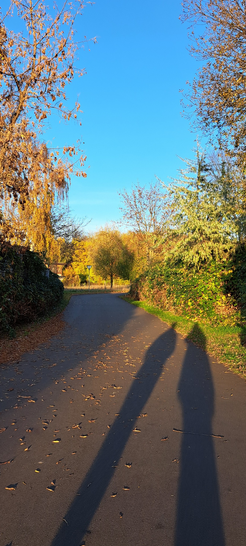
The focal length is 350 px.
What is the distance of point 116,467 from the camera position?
139 inches

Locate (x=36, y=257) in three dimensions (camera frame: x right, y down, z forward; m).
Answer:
(-3.84, -0.68, 15.50)

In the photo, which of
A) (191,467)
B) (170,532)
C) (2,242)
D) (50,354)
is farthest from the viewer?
(2,242)

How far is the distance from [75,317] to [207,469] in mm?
13621

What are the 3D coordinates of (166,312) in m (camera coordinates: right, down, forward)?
(2.28, 2.05, 18.23)

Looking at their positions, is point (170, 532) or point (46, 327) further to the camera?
point (46, 327)

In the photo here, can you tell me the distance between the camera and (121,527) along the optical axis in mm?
2653

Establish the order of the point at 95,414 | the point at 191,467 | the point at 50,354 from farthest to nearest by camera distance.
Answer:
1. the point at 50,354
2. the point at 95,414
3. the point at 191,467

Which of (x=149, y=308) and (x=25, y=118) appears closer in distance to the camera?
(x=25, y=118)

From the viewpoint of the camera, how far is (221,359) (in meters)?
8.18

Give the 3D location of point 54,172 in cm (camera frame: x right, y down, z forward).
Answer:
(-228, -334, 1171)

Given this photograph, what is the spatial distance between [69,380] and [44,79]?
9631 mm

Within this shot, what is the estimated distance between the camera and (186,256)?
16.3m

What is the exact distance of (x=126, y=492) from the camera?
3.13m

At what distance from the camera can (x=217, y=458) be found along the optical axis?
3.72 meters

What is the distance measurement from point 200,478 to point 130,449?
88cm

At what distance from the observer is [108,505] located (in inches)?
115

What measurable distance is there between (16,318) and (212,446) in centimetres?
887

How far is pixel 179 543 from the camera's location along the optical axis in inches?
98.7

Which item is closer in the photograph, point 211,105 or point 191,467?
point 191,467

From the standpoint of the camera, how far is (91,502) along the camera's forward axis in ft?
9.72

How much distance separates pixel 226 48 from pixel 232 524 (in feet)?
33.6

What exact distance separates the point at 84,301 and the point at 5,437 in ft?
78.9
